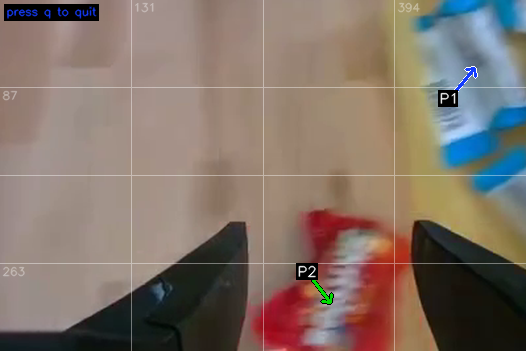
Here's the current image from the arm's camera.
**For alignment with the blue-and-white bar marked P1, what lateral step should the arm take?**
9 centimeters to the right

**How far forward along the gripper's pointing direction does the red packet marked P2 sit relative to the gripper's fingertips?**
about 7 centimeters

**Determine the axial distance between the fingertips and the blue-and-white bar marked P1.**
about 15 centimeters

